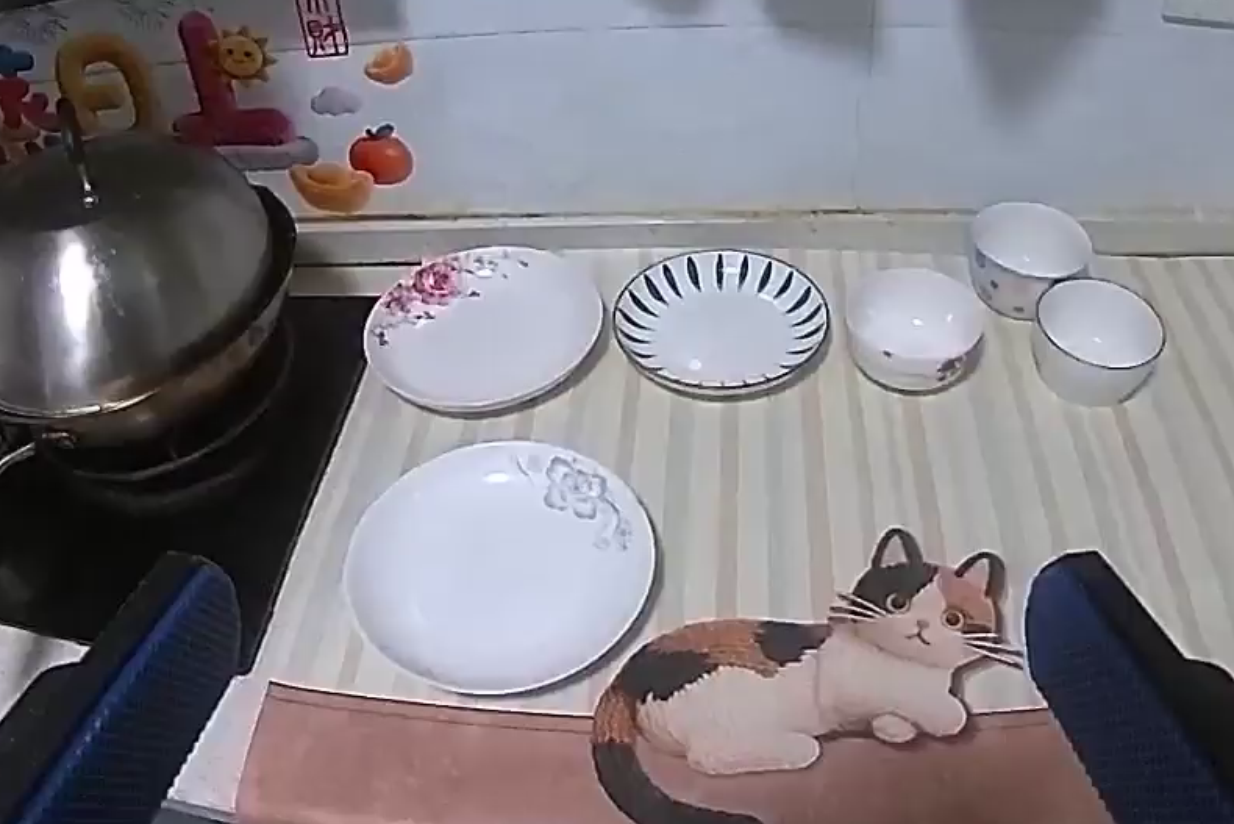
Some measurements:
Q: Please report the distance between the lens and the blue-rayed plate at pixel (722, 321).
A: 82.0 centimeters.
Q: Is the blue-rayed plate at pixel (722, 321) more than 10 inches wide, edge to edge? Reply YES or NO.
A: NO.
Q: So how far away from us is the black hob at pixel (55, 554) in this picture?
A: 63.4 centimeters.
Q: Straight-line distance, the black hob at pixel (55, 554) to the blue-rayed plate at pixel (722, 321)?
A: 59.2 centimeters.
